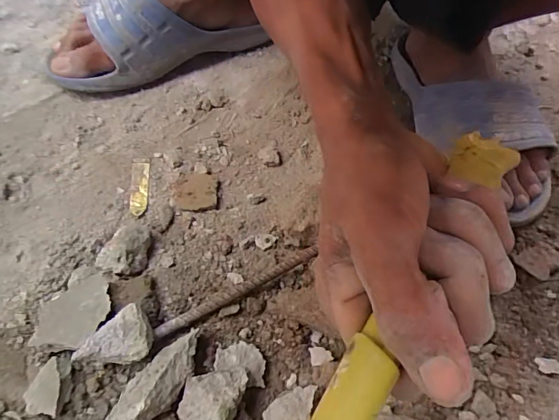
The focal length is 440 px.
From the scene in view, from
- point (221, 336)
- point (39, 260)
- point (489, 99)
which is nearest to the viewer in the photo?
point (221, 336)

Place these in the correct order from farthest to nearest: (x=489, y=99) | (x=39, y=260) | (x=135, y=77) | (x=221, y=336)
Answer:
(x=135, y=77) → (x=489, y=99) → (x=39, y=260) → (x=221, y=336)

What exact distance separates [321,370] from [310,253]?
8.6cm

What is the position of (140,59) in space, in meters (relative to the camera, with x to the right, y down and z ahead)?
(-0.139, -0.150, 0.435)

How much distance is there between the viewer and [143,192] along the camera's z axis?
375 mm

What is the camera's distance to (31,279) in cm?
32.6

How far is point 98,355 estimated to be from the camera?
26.4 cm

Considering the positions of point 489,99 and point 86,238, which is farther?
point 489,99

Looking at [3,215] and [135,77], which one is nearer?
[3,215]

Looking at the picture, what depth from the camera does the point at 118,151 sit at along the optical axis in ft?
1.31

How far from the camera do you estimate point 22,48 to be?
478mm

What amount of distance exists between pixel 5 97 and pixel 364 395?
43.7 cm

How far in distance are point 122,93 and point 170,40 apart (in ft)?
0.24

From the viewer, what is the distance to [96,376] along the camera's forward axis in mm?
283

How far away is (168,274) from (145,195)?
0.273ft

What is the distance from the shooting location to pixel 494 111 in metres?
0.39

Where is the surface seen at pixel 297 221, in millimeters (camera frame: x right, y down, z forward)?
(14, 9, 333)

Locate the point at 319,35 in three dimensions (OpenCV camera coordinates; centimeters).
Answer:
(2.5, -10.9, 27.3)

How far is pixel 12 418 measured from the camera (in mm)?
267

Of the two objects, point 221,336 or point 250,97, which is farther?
point 250,97

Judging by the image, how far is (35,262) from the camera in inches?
13.13

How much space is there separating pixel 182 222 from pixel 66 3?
36.8cm

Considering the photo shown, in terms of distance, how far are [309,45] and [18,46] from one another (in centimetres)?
37.7
